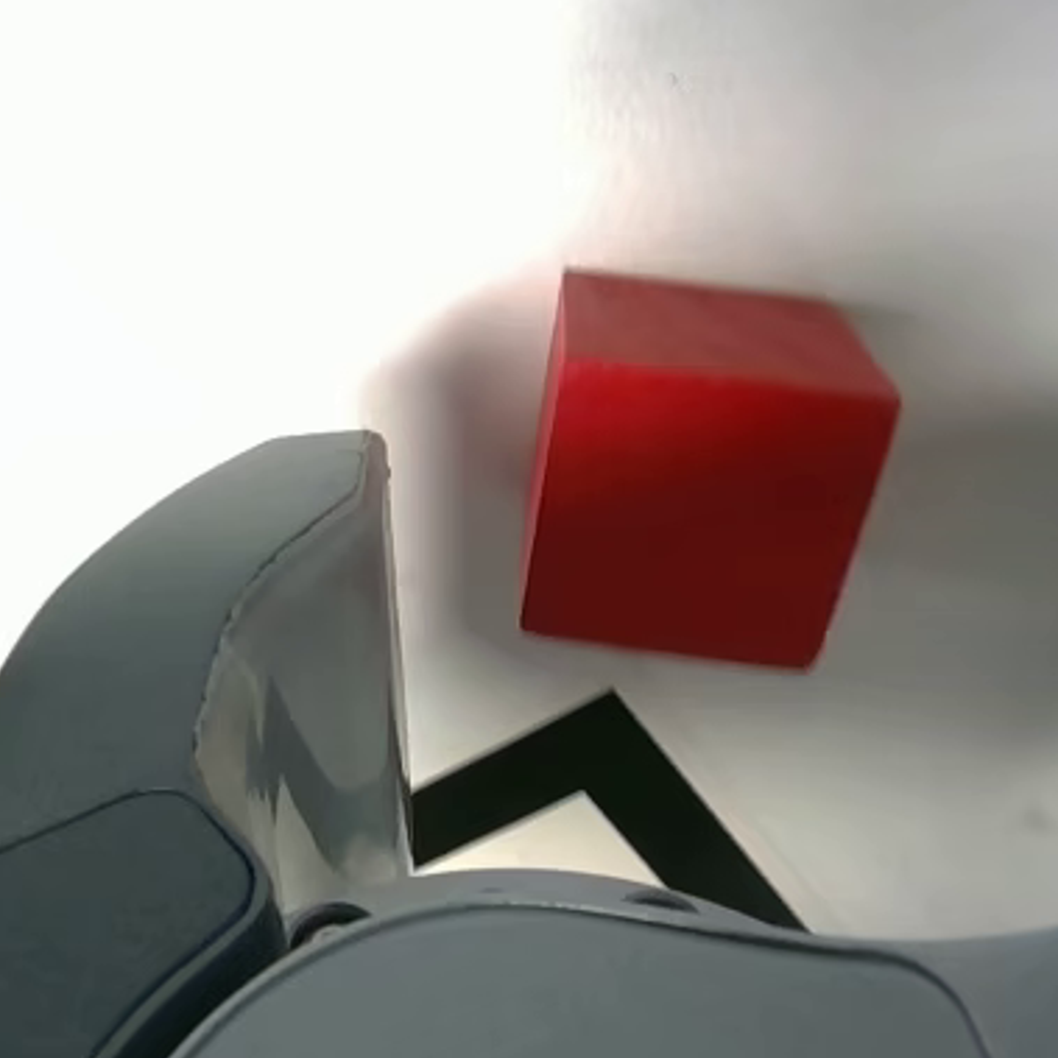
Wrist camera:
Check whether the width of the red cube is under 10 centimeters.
yes

